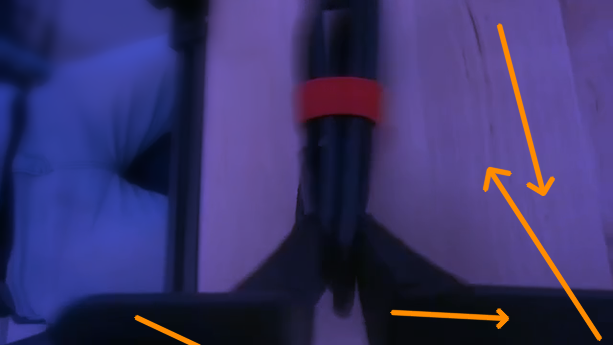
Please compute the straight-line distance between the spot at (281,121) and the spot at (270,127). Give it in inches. 0.2 inches
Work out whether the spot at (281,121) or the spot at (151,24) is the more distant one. the spot at (151,24)
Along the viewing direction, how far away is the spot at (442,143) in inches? 4.4 inches
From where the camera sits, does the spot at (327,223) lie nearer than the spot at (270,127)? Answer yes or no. yes
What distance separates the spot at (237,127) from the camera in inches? 5.8 inches
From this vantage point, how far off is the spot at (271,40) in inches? 5.8 inches
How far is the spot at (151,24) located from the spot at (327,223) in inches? 66.5 inches
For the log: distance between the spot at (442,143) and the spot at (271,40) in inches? 3.6 inches
